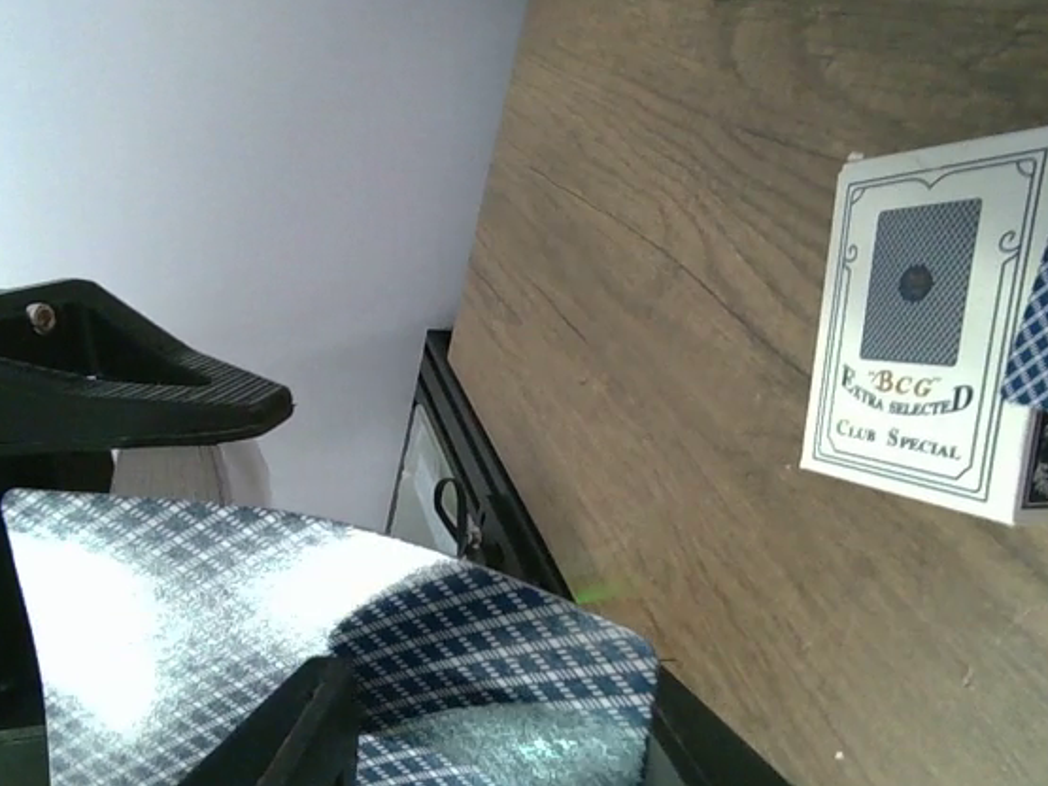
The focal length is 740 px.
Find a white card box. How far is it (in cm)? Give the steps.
Pixel: (939, 227)
Endpoints: (931, 502), (978, 140)
Size in the image = sqrt((978 - 931)^2 + (502 - 140)^2) = 365 px
Physical size ≈ 8.8 cm
Depth = focal length * physical size / size in the image = 740 * 8.8 / 365 = 17.8 cm
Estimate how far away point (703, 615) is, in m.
0.298
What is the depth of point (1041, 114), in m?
0.179
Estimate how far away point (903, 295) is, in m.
0.192
